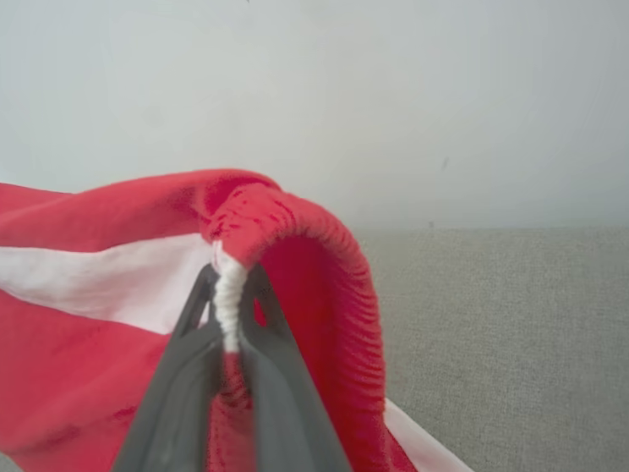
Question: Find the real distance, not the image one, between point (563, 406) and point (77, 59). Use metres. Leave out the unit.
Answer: 0.799

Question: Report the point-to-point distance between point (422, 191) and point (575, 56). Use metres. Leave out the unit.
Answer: 0.203

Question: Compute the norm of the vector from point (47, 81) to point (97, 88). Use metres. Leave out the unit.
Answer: 0.132

